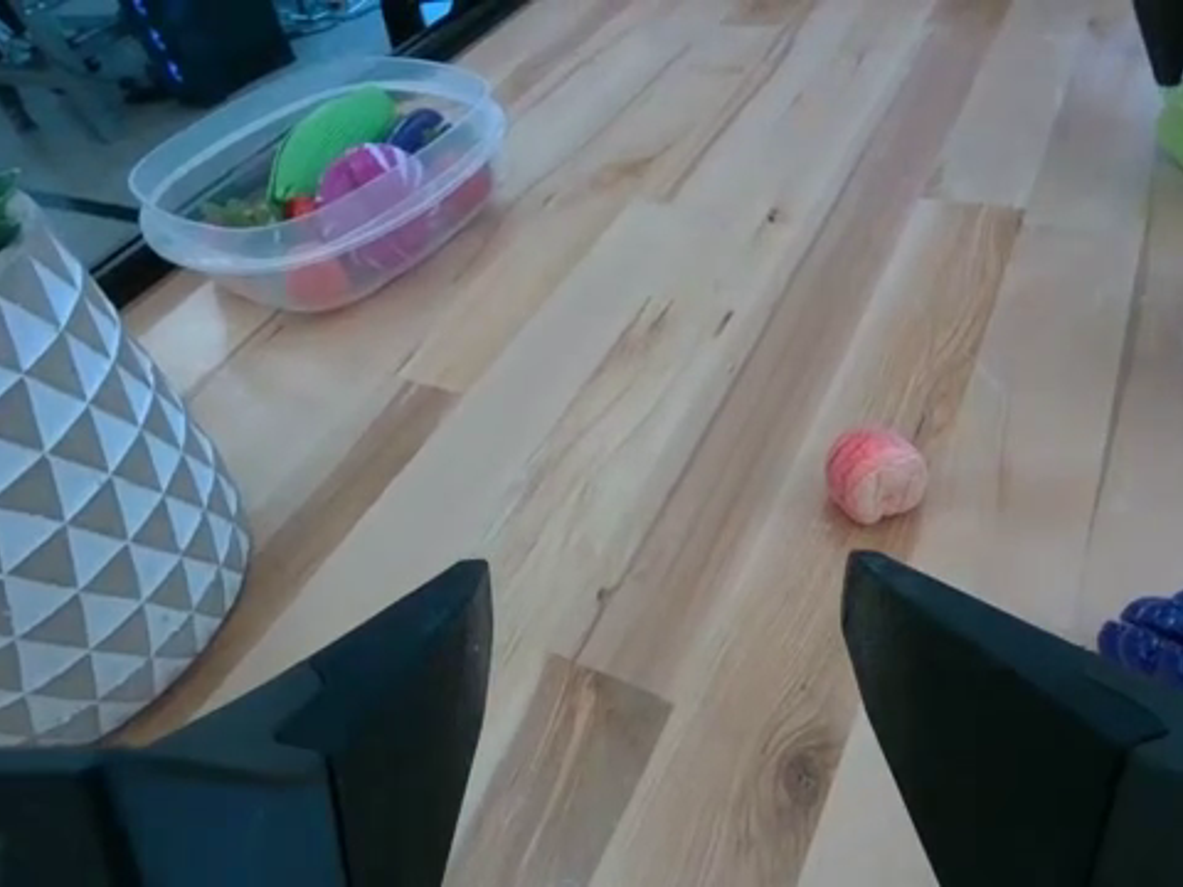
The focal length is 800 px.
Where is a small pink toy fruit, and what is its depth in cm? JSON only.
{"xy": [873, 459], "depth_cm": 23.0}
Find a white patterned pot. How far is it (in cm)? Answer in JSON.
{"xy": [20, 538], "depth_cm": 19.4}
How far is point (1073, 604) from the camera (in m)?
0.214
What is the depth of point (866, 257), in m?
0.334
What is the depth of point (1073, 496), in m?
0.237
